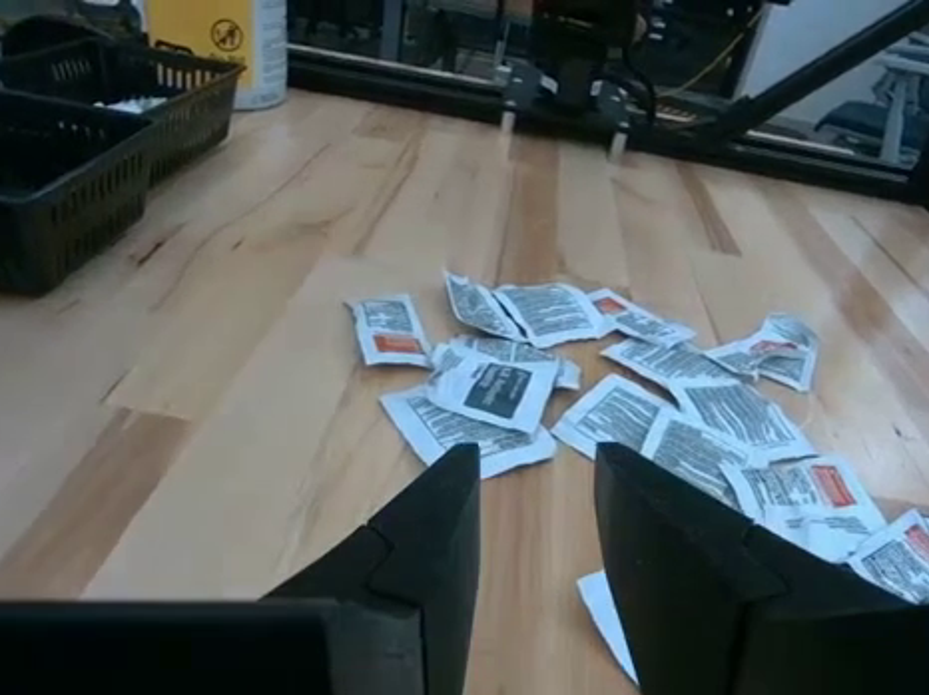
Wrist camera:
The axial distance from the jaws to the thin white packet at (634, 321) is 0.235 m.
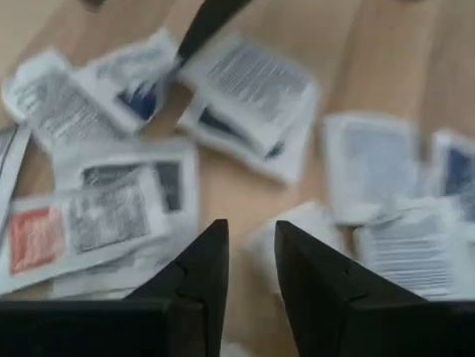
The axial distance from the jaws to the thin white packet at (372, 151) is 0.040 m.
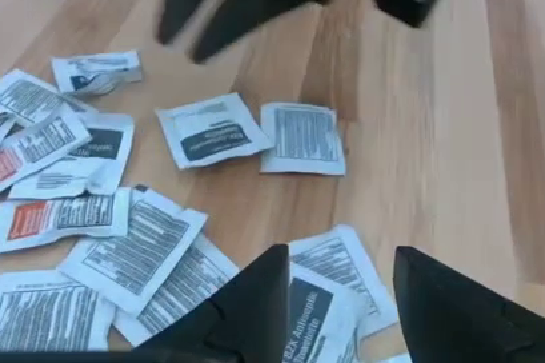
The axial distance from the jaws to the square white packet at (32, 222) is 0.088 m.
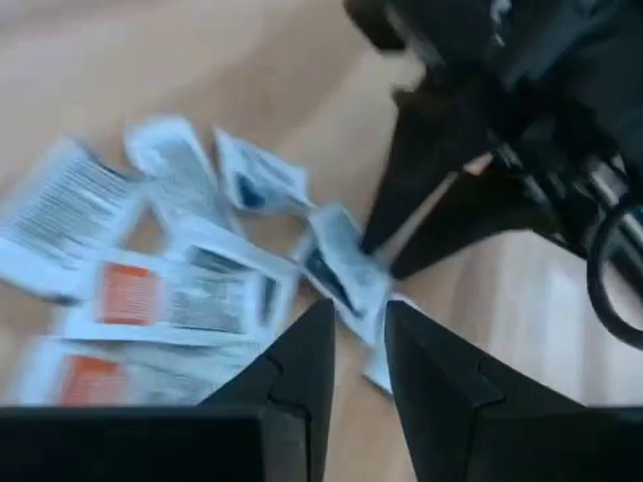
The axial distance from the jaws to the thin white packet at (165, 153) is 0.076 m.
